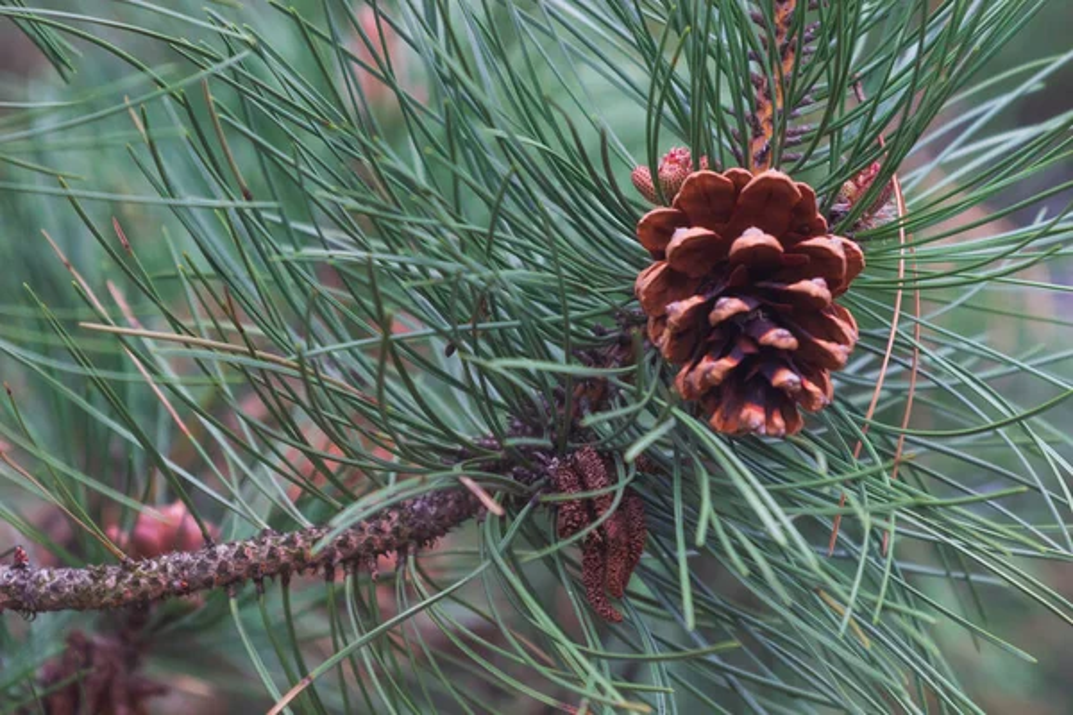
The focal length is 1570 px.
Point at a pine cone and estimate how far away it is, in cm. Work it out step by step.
Location: (750, 297)
Edges: (714, 172), (778, 433)
Span in the image = sqrt((778 - 714)^2 + (433 - 172)^2) = 269 px
True span: about 5.6 cm
Distance from the camera = focal length * true span / span in the image = 1570 * 5.6 / 269 = 32.7 cm
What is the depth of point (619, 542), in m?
0.353
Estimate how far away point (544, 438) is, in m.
0.354
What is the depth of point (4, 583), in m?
0.360
